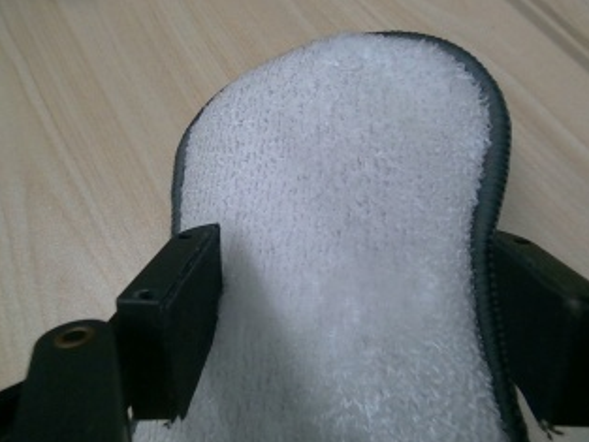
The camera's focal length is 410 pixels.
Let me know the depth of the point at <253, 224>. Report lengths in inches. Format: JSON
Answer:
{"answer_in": 4.0}
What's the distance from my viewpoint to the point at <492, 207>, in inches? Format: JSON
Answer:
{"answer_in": 3.5}
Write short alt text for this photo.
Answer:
Fuzzy white pad with dark edging between black gripper fingers
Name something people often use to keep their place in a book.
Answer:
A bookmark
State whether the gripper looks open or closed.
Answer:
Open, with its fingers apart
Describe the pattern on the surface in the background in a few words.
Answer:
Pale wood grain
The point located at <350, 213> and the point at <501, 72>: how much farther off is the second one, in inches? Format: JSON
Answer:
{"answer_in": 1.8}
